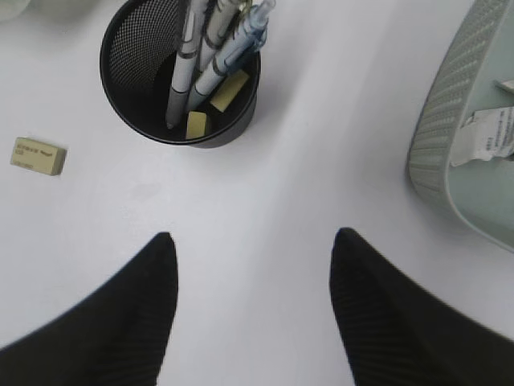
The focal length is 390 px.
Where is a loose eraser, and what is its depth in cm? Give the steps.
Location: (37, 157)
Opposite edges: (34, 170), (42, 142)
Apparent span = sqrt((42 - 34)**2 + (170 - 142)**2) = 29 px
Physical span ~ 2.2 cm
Depth = focal length * physical span / apparent span = 390 * 2.2 / 29 = 29.6 cm
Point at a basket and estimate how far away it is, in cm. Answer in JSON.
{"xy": [450, 137], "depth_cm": 21.7}
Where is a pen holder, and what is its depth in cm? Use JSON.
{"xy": [181, 72], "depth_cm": 23.4}
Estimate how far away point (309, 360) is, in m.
0.308
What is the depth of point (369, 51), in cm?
29.7
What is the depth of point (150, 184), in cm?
30.0
